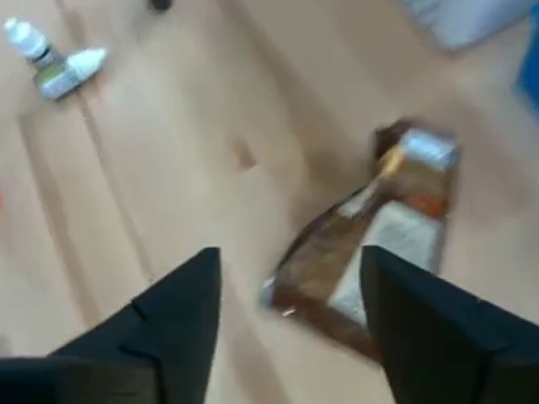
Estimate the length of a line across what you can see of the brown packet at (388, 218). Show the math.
Actual size ≈ 12.0 cm
Edges: (316, 329), (444, 133)
Size in the image = sqrt((444 - 316)^2 + (329 - 133)^2) = 234 px
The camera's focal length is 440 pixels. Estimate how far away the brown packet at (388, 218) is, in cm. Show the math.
Distance from the camera = focal length * actual size / size in the image = 440 * 12.0 / 234 = 22.6 cm
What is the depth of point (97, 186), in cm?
27.2
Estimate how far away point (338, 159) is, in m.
0.26
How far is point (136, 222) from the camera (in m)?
0.26
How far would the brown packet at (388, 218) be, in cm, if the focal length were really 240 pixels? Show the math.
Distance from the camera = focal length * actual size / size in the image = 240 * 12.0 / 234 = 12.3 cm
